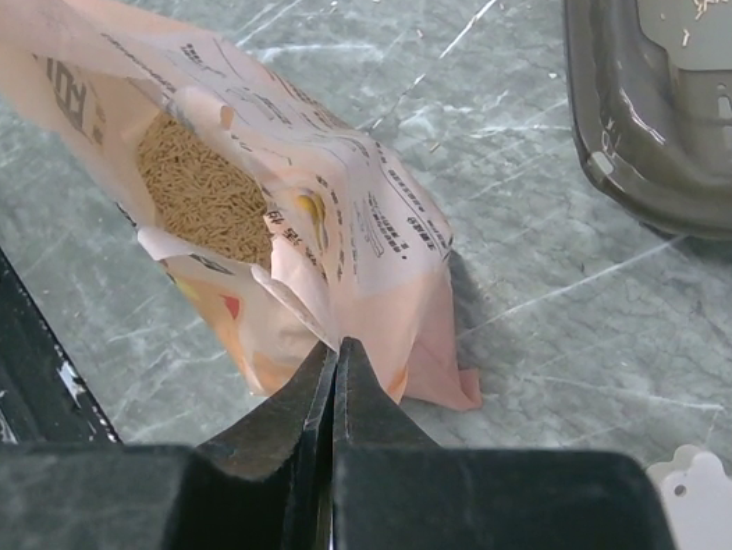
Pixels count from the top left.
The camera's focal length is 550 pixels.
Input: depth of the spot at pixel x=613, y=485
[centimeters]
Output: Approximately 3.2 cm
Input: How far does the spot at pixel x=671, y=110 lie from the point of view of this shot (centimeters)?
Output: Approximately 23.0 cm
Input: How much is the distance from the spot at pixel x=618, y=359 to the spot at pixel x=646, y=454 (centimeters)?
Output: Approximately 4.8 cm
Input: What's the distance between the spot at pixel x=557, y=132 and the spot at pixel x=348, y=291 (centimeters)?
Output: Approximately 22.7 cm
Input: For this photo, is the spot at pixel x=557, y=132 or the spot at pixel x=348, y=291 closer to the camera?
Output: The spot at pixel x=348, y=291
